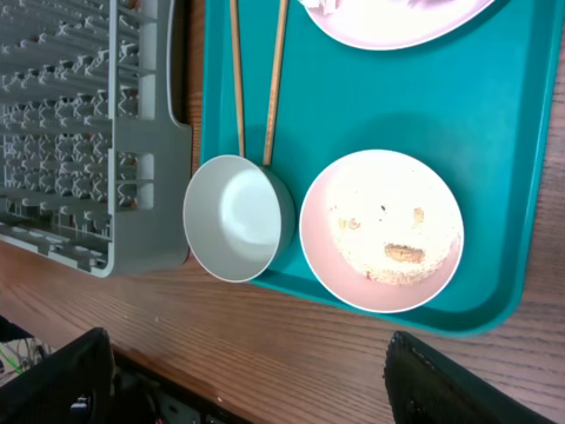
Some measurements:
### Sliding the small white plate at (372, 24) straight sideways out of the frame, which way is the shorter trip, right or left?
Right.

### To move the small white plate at (372, 24) away from the middle of the image, do I slide it right or left?
Right.

